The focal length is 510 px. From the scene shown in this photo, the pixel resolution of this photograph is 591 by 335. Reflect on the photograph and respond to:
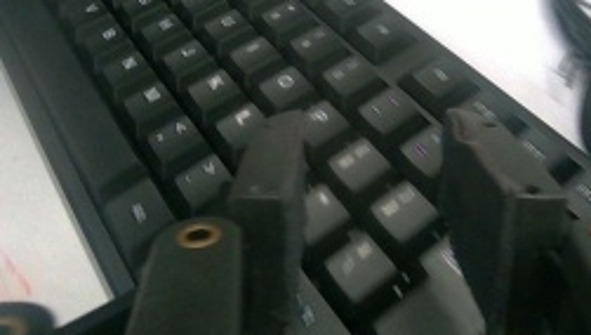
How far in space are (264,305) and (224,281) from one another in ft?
0.055

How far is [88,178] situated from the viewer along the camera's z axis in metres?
0.158

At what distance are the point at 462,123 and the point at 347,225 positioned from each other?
2.08 inches

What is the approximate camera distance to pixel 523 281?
0.242ft

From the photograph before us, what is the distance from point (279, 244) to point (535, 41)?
0.168 m

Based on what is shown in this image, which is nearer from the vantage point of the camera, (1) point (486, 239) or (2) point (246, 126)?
(1) point (486, 239)

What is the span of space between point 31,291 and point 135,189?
0.144 feet

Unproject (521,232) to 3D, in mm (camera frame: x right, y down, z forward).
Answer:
(32, 9, 71)

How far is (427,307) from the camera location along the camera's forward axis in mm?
122

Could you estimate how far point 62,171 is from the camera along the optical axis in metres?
0.165

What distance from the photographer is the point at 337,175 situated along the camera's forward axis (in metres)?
0.144

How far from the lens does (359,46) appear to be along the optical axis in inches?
6.90

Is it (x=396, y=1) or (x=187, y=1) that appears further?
(x=396, y=1)

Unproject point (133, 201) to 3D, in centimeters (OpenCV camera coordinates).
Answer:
(-4.6, 0.9, 14.9)

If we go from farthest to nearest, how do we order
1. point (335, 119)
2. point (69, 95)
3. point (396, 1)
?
point (396, 1), point (69, 95), point (335, 119)

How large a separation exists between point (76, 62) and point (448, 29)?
0.472 ft

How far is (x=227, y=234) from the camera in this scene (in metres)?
0.072

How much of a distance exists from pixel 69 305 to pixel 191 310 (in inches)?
4.36

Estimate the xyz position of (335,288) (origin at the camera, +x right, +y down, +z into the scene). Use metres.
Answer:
(0.010, 0.030, 0.129)

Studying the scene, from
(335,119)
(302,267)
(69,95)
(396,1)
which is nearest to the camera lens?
(302,267)

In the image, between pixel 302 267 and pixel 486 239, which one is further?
pixel 302 267

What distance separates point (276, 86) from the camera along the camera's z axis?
0.165m

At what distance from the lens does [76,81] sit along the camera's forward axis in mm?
180
